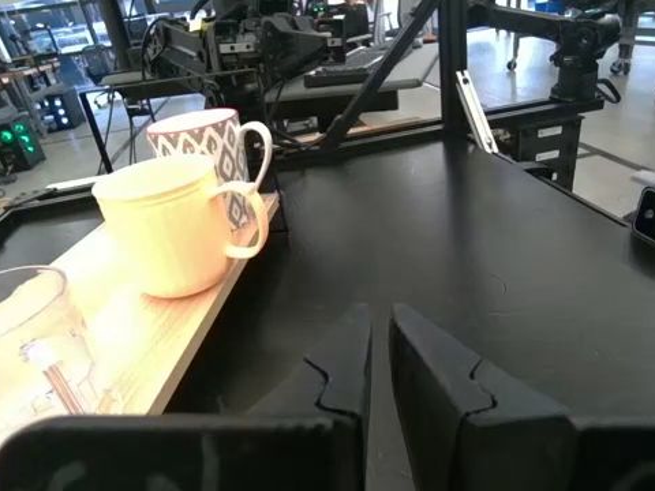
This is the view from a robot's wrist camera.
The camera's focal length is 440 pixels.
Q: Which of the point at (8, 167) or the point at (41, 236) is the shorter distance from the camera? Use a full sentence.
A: Weighing the point at (8, 167) against the point at (41, 236) for camera distance, the nearer is the point at (41, 236).
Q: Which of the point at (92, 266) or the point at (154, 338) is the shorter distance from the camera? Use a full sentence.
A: Weighing the point at (92, 266) against the point at (154, 338) for camera distance, the nearer is the point at (154, 338).
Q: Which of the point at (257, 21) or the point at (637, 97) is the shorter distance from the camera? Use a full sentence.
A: Weighing the point at (257, 21) against the point at (637, 97) for camera distance, the nearer is the point at (257, 21).
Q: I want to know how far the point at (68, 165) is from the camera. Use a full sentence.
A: Looking through the camera, the point at (68, 165) is about 4343 mm away.
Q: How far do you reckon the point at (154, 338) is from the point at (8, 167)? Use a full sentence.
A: The estimated distance from the point at (8, 167) to the point at (154, 338) is 4983 mm.
